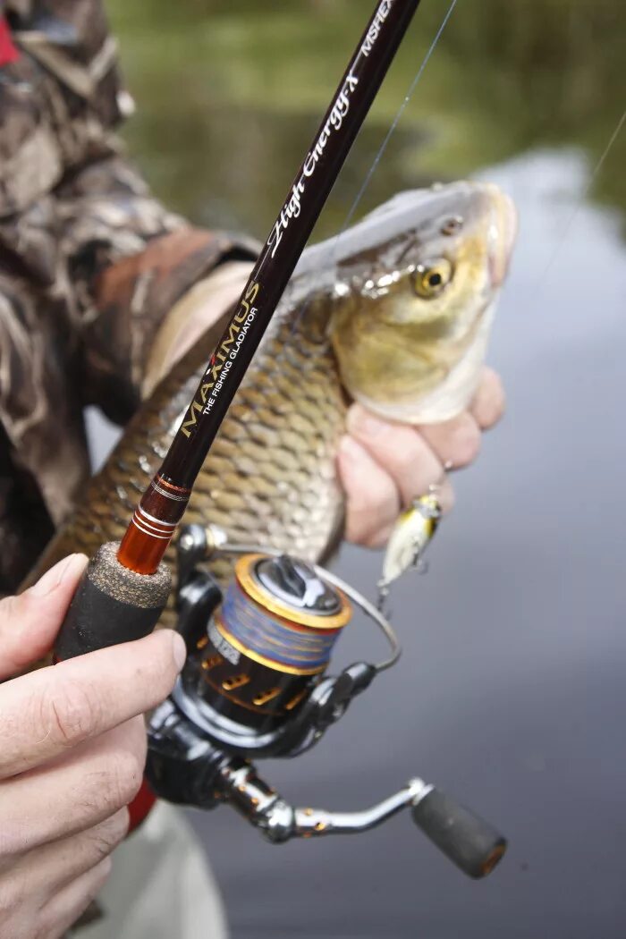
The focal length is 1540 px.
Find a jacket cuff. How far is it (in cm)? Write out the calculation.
Pixel: (147, 308)
Opposite edges: (88, 400), (201, 229)
Apparent span = sqrt((201 - 88)^2 + (400 - 229)^2) = 205 px
Real span ≈ 10.9 cm
Depth = focal length * real span / apparent span = 1540 * 10.9 / 205 = 81.9 cm
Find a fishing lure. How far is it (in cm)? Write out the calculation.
Pixel: (410, 542)
Opposite edges: (378, 607), (435, 487)
Apparent span = sqrt((435 - 378)^2 + (607 - 487)^2) = 133 px
Real span ≈ 5.5 cm
Depth = focal length * real span / apparent span = 1540 * 5.5 / 133 = 63.7 cm
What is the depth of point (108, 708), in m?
0.49
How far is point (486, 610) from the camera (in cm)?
106.4
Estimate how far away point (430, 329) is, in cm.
68.1
